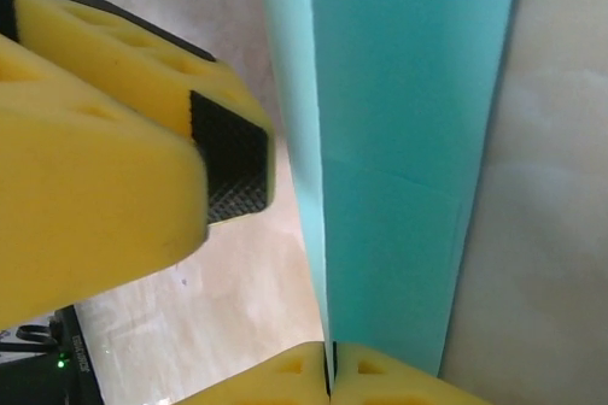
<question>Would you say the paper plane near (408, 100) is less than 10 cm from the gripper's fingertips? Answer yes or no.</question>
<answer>Yes.</answer>
